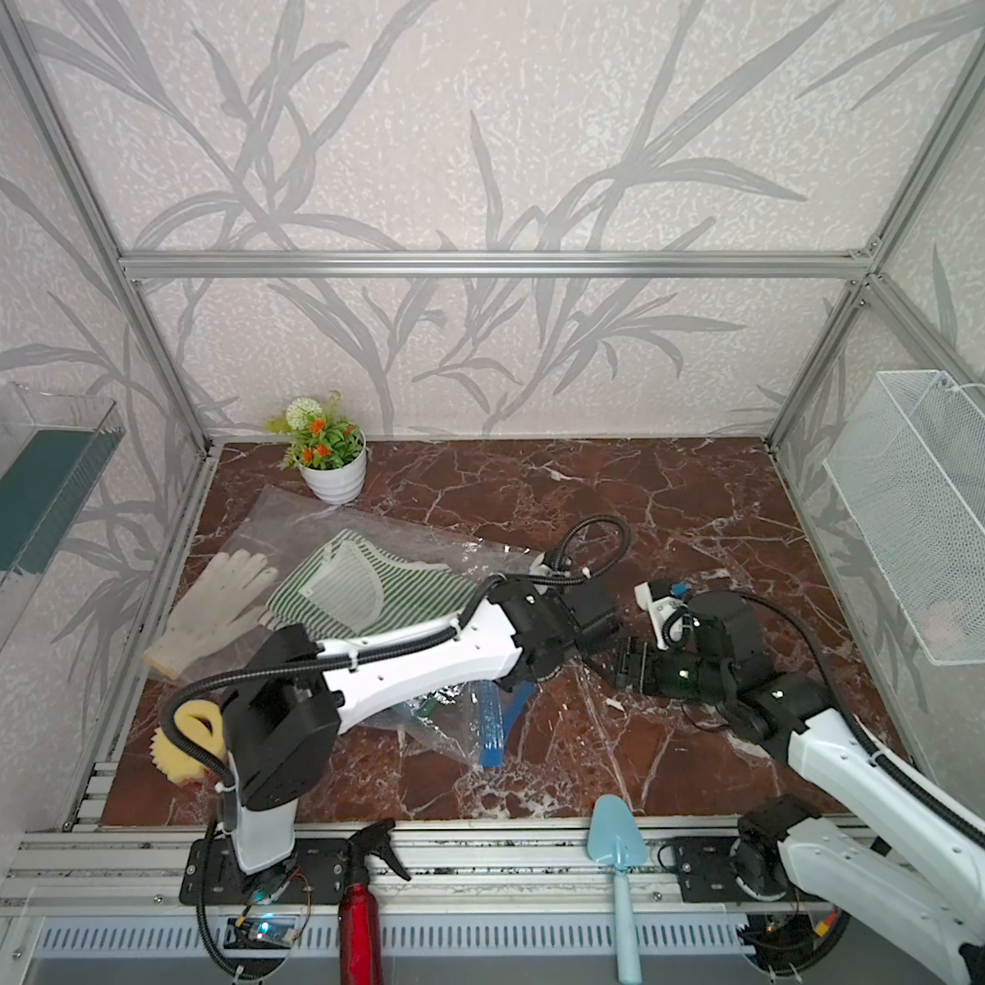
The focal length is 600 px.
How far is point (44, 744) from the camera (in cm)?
82.3
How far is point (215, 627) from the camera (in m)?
0.964
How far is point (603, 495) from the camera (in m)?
1.150
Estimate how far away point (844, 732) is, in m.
0.548
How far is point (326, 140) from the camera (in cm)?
84.2
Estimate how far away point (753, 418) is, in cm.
123.9
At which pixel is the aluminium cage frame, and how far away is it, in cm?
(38, 878), 76.3 cm
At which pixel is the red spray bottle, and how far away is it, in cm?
(359, 918), 69.5 cm
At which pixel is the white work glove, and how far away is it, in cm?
(231, 581), 101.6 cm
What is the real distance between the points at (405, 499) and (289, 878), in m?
0.619
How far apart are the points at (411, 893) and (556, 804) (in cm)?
21.3
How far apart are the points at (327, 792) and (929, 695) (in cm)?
87.6
